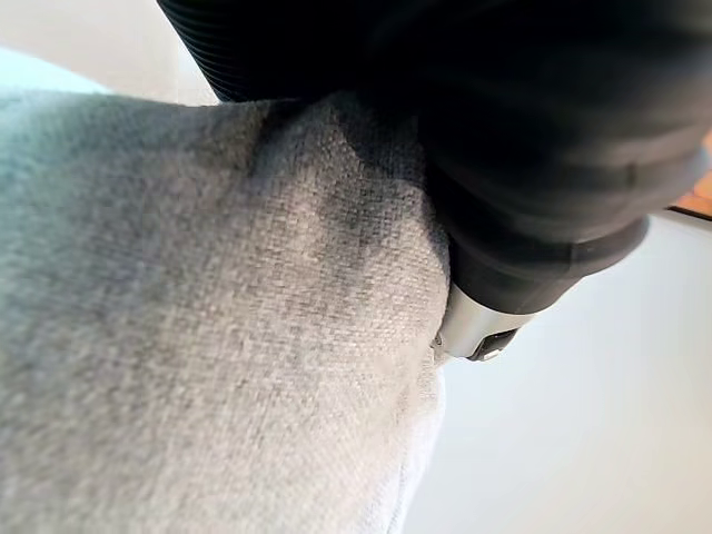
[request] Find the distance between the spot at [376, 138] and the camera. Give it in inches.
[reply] 2.4
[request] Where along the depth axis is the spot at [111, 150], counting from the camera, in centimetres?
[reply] 6.3
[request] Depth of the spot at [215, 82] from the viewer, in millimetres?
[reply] 81
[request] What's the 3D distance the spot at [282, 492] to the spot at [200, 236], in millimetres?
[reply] 54
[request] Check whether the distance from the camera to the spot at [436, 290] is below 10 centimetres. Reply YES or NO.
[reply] YES
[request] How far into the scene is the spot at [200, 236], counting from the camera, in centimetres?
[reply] 6.2
